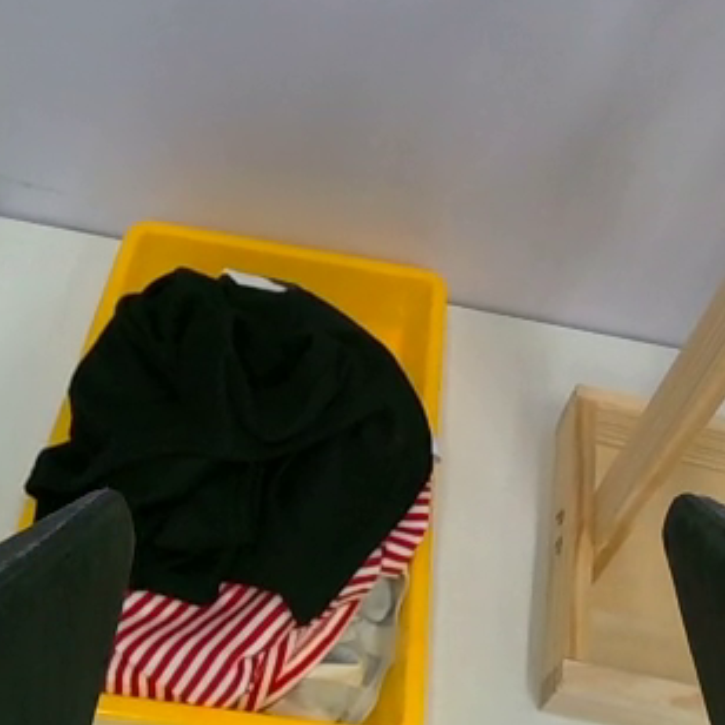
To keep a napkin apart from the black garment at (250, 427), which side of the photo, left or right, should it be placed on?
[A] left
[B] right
B
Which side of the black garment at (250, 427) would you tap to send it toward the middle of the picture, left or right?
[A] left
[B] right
A
